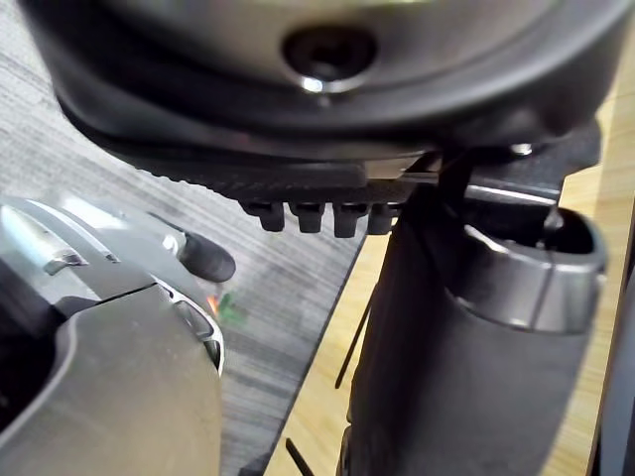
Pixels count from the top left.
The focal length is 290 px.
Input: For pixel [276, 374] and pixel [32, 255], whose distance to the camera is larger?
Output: pixel [276, 374]
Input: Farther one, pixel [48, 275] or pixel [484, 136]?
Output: pixel [48, 275]
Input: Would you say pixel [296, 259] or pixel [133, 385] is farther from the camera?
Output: pixel [296, 259]
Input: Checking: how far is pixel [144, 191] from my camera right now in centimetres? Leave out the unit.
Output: 53
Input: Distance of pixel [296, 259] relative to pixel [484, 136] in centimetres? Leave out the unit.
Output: 63
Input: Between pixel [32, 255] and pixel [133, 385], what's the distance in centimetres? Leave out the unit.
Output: 8
